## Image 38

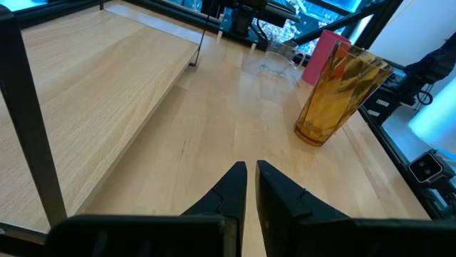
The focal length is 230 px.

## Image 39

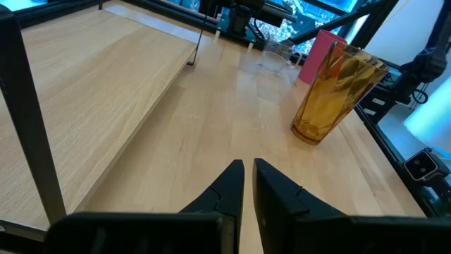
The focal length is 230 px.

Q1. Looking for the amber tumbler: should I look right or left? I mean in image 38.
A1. Right.

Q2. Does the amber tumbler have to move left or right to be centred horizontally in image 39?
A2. Left.

